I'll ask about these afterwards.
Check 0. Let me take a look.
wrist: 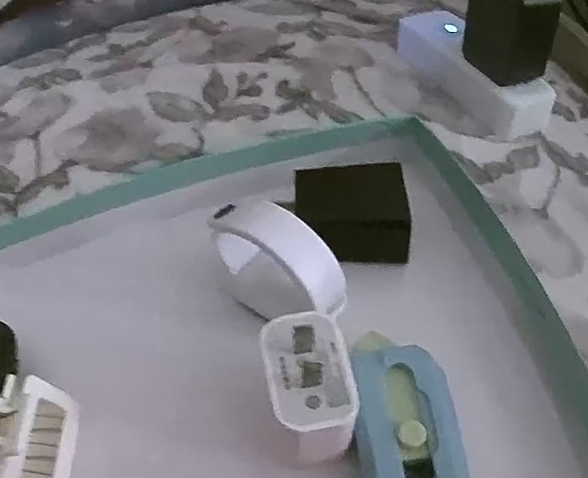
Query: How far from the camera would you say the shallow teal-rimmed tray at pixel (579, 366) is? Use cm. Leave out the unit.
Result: 18.5
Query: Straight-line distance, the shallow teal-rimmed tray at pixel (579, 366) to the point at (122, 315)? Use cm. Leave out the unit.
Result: 19.9
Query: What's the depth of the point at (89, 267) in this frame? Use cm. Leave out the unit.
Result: 25.3
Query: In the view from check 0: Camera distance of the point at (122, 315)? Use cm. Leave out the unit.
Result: 23.4
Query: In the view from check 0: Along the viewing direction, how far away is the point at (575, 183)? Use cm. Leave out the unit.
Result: 29.2
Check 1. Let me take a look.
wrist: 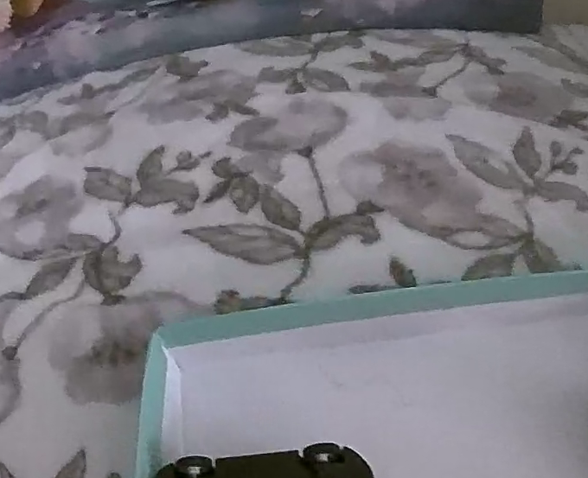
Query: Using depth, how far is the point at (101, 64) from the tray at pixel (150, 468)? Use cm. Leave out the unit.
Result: 34.1
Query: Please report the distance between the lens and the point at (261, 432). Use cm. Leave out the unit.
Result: 19.4
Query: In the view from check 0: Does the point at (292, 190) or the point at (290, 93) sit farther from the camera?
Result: point at (290, 93)
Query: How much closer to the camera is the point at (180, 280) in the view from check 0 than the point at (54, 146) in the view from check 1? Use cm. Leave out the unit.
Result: 9.4
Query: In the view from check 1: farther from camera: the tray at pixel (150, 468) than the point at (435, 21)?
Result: No.
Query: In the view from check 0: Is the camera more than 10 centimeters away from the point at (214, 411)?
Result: Yes.
